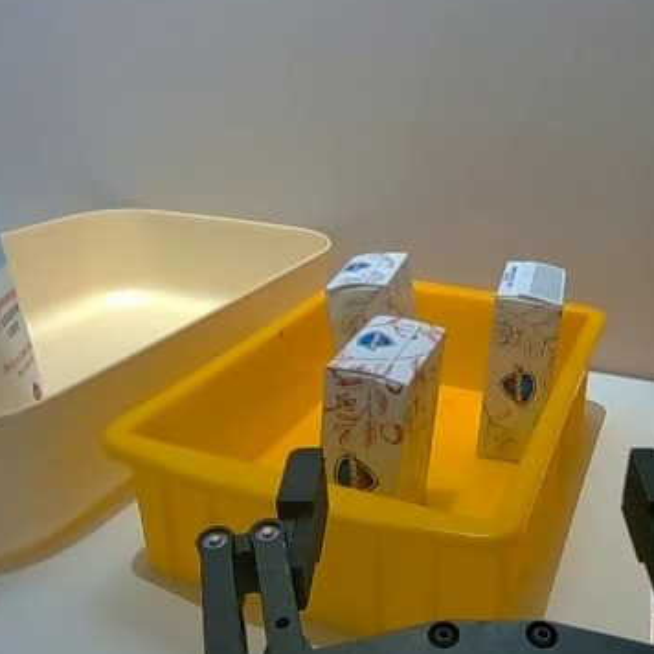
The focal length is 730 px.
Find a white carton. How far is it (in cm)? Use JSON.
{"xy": [529, 298], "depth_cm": 37.1}
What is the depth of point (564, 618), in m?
0.31
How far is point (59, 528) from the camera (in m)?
0.34
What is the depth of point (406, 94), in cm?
51.3
